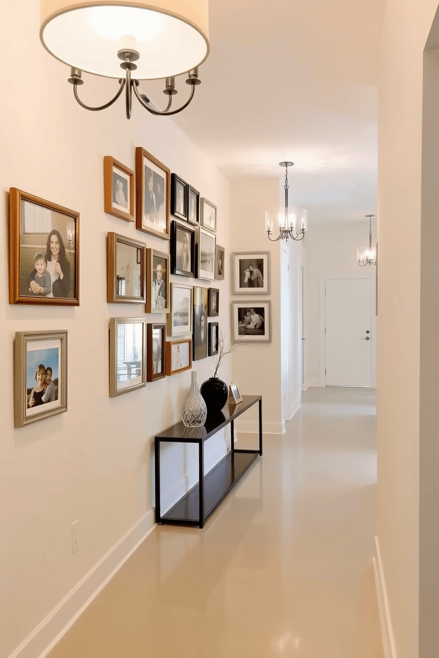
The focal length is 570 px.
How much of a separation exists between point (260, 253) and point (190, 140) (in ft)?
6.22

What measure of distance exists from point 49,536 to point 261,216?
14.6ft

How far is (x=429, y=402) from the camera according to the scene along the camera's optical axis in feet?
4.59

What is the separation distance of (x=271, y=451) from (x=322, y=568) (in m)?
2.55

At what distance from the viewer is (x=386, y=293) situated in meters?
2.46

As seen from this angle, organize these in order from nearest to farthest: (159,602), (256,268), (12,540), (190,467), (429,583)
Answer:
1. (429,583)
2. (12,540)
3. (159,602)
4. (190,467)
5. (256,268)

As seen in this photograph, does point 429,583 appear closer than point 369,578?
Yes

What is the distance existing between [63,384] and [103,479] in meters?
0.70

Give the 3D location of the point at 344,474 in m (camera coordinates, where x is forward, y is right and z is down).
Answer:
(4.85, 1.06, 1.23)

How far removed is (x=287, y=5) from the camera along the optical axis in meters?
2.64

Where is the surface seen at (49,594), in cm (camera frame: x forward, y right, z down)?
(240, -71, 111)

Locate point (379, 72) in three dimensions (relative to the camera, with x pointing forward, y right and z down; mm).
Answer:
(3225, 897, -1444)

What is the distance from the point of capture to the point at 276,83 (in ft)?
11.5

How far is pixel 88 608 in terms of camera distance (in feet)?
8.71

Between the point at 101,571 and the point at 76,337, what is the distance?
1.20 metres

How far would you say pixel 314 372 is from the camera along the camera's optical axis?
1020cm

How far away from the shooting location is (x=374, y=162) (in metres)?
5.36

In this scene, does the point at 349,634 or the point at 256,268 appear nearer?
the point at 349,634

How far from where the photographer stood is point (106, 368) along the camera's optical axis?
2994 mm

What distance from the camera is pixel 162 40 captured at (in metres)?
1.49

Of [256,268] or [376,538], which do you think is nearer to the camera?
[376,538]

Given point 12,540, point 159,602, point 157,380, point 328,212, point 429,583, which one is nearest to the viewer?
point 429,583

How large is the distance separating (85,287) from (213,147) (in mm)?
2512
